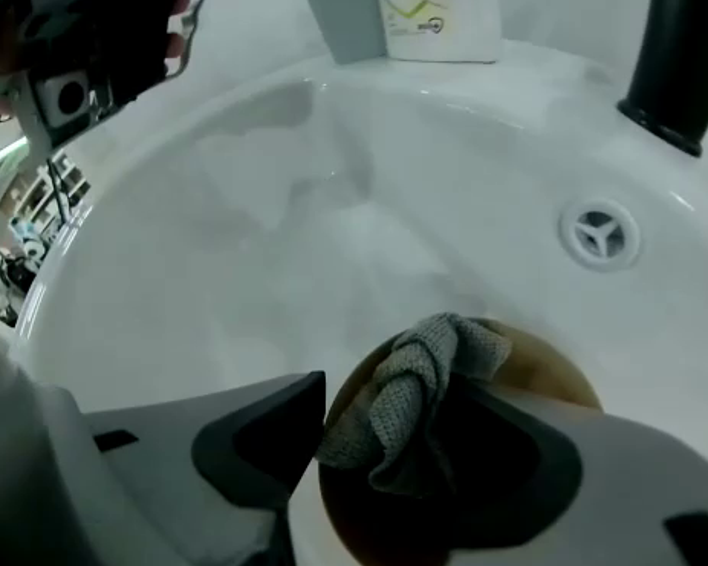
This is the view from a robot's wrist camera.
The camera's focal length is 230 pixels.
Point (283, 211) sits 0.217 meters from the camera.
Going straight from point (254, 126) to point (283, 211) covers 0.089 meters.
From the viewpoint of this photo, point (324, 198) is 0.210 meters away.
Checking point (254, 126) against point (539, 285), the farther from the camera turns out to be point (254, 126).
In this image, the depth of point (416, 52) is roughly 0.104 meters.
